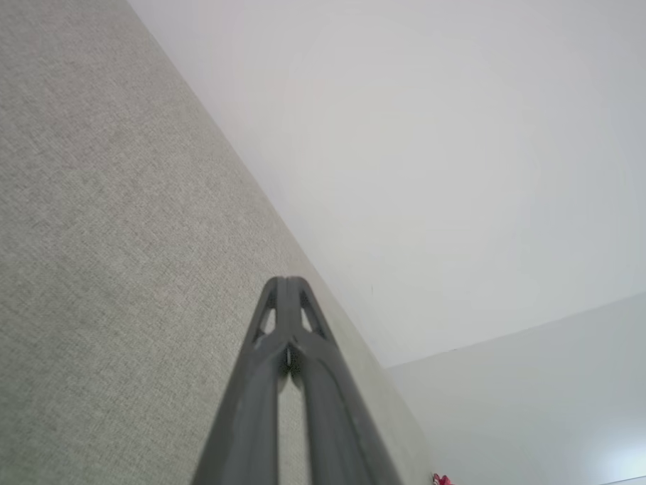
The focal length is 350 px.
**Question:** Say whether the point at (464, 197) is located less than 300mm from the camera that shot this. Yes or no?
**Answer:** No.

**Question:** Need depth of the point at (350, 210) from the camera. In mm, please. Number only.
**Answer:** 644

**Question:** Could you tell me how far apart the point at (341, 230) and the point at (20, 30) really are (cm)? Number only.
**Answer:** 54.2

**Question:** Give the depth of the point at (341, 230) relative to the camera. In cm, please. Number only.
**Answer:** 67.1

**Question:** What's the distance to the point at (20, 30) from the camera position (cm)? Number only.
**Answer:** 18.7

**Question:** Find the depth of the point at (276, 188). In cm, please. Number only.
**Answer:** 61.7

